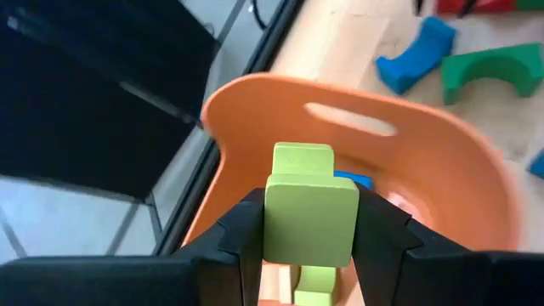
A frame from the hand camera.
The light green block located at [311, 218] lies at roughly 3.4 inches from the camera.
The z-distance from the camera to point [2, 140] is 37.3 inches.
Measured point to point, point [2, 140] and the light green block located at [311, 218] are 50.7 inches apart.
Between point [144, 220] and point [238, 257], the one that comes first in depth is point [238, 257].
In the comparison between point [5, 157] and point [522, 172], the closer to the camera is point [522, 172].
